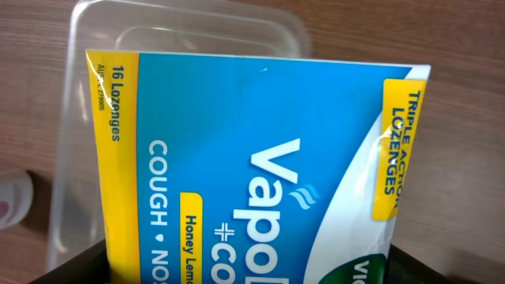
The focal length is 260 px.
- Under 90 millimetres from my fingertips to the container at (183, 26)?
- No
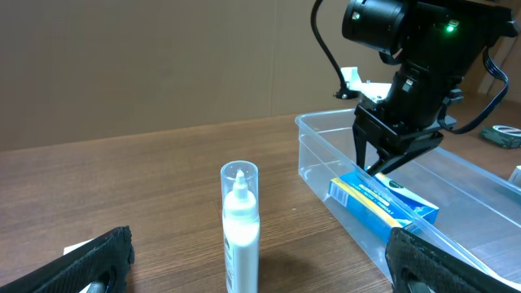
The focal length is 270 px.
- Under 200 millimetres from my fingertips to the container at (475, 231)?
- No
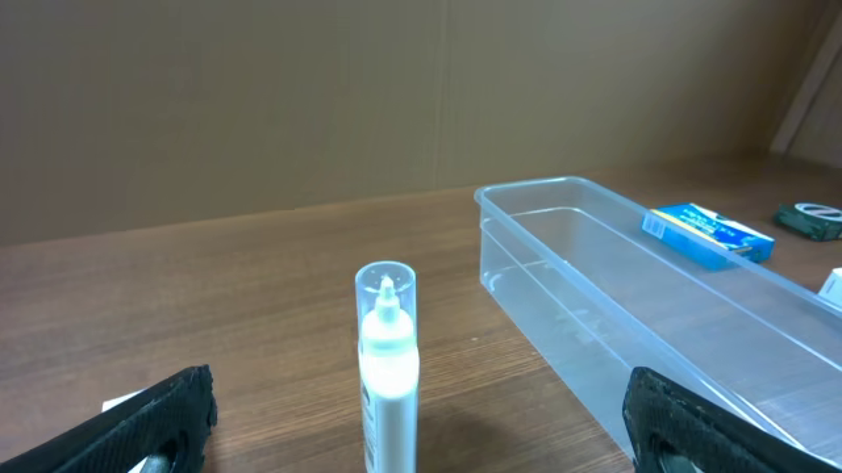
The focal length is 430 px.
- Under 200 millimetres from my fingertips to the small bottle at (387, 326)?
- Yes
